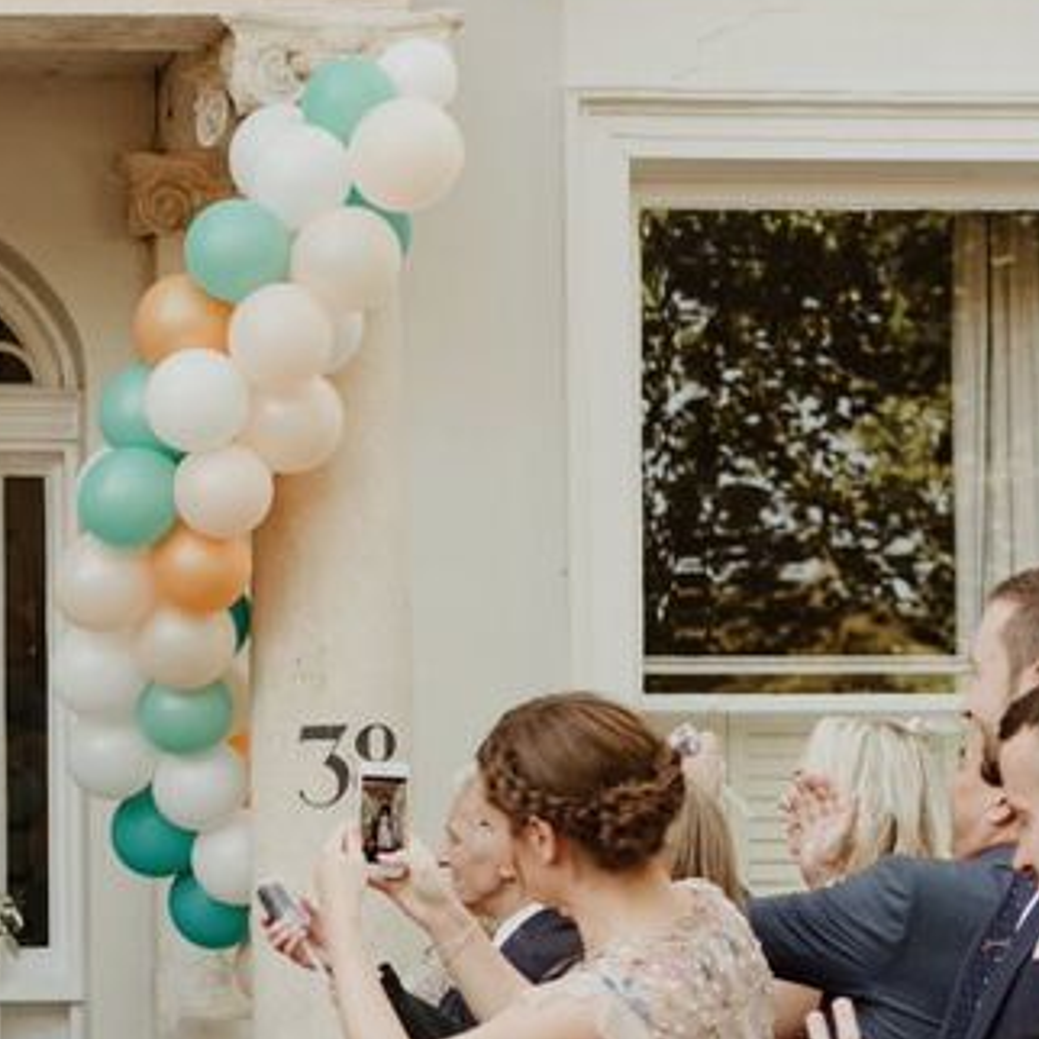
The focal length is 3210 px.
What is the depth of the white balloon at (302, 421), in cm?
626.6
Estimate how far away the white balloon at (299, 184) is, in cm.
614.8
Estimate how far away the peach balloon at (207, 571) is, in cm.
633.6
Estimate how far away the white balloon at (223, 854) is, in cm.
664.5
